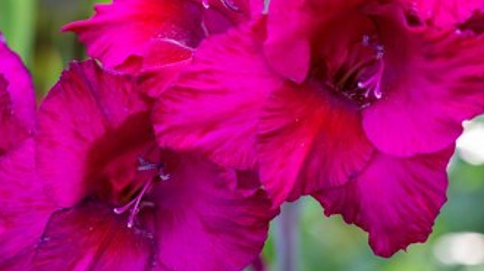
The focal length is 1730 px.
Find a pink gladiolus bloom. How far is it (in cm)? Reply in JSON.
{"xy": [339, 95], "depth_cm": 51.0}
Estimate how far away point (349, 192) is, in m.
0.493
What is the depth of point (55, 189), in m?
0.506
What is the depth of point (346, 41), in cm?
50.5
